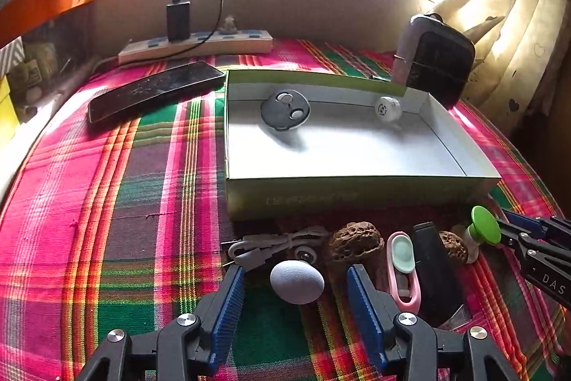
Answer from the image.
Query: Suppose the dark phone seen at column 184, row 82 stays put and the grey egg-shaped ball gets nudged away from it. Seen from the camera, does the grey egg-shaped ball slide right or left?
[a] right
[b] left
Result: a
Query: Suppose the grey egg-shaped ball got nudged directly toward the dark phone. Would it move to the right or left in the image?
[a] right
[b] left
Result: b
Query: For an observer way out past the power strip and the grey egg-shaped ball, facing the camera, which would be the foreground object, the power strip or the grey egg-shaped ball?
[a] the grey egg-shaped ball
[b] the power strip
Result: b
Query: Scanning this photo from bottom to top, which do you reach first, the dark phone or the grey egg-shaped ball?
[a] the dark phone
[b] the grey egg-shaped ball
Result: b
Query: If you set aside whichever of the power strip and the grey egg-shaped ball is farther from the camera, is the power strip what remains?
[a] no
[b] yes
Result: a
